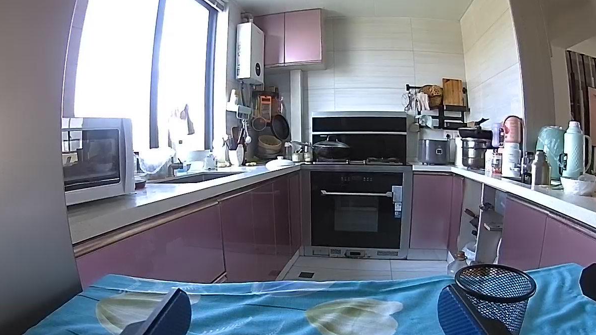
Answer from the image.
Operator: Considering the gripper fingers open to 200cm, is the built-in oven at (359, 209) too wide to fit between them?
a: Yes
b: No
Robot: b
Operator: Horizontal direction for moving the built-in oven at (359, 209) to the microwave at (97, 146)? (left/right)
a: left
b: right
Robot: a
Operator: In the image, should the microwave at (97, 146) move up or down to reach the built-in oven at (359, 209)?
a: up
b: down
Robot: b
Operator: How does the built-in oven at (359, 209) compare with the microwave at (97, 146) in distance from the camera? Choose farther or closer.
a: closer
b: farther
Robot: b
